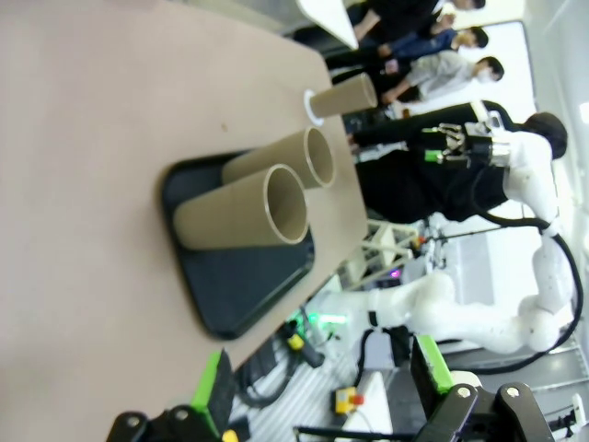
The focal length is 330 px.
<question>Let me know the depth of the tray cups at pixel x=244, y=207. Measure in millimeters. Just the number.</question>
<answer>340</answer>
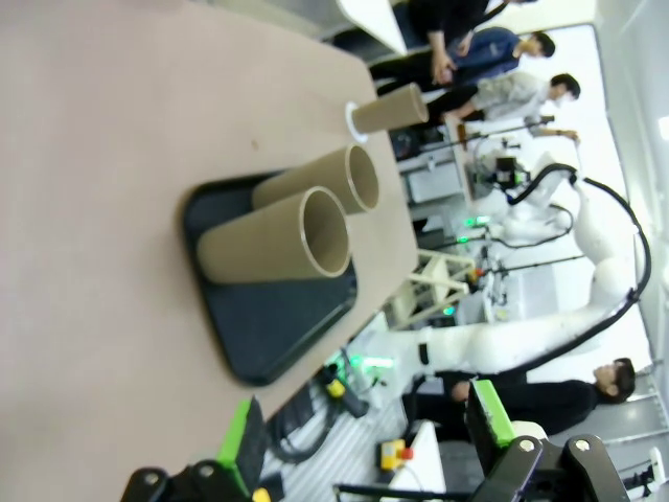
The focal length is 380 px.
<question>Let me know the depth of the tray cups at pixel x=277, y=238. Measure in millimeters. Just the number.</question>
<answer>340</answer>
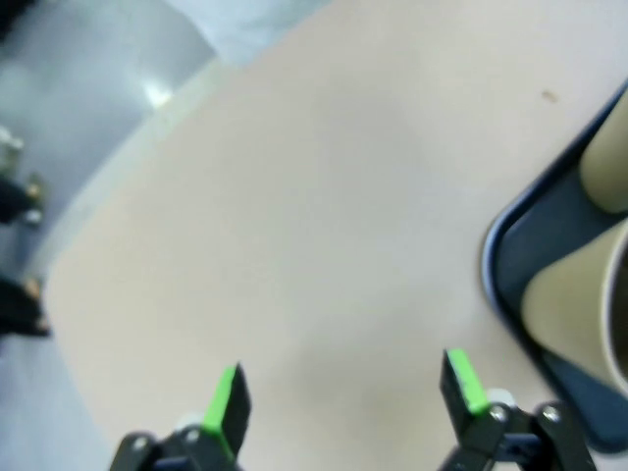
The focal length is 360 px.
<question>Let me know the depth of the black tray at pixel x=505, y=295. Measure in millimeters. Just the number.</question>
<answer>248</answer>
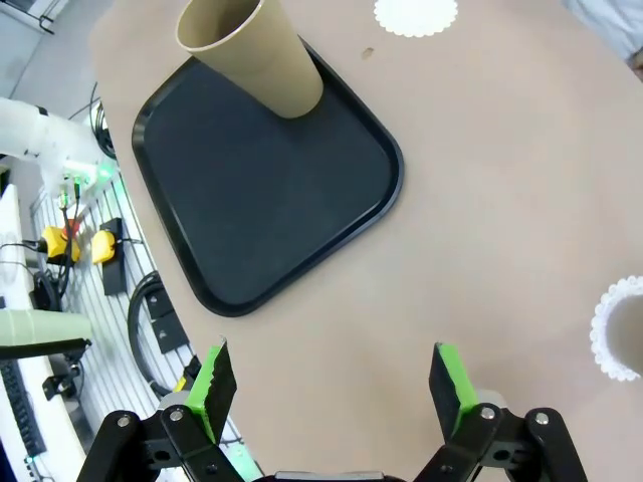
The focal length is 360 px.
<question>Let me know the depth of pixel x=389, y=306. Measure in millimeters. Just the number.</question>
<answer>328</answer>
